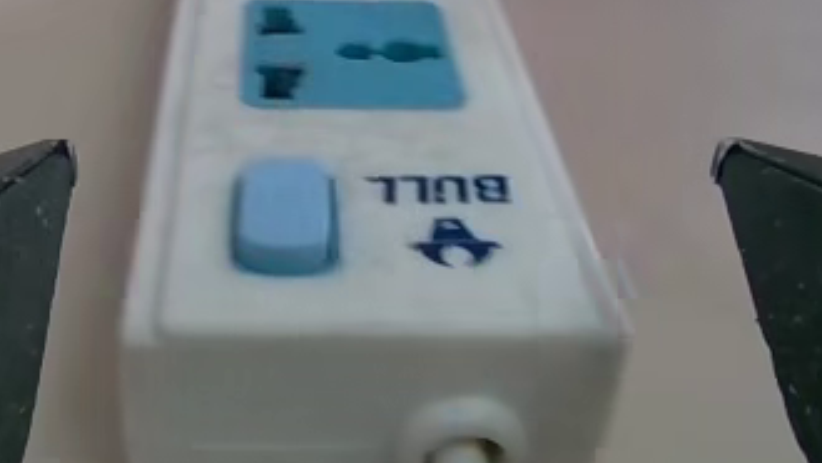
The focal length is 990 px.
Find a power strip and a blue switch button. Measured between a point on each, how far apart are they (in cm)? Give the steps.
Power strip: at (367, 287), depth ≈ 11.5 cm
Blue switch button: at (285, 197), depth ≈ 12.3 cm
Offset in the image plane ≈ 1.4 cm
Depth offset = 12.3 − 11.5 = 0.8 cm
Total distance = √(offset in the image plane² + depth offset²) = √(1.4² + 0.8²) = 1.6 cm
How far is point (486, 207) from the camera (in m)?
0.13
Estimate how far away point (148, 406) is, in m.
0.12
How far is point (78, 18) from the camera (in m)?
0.23
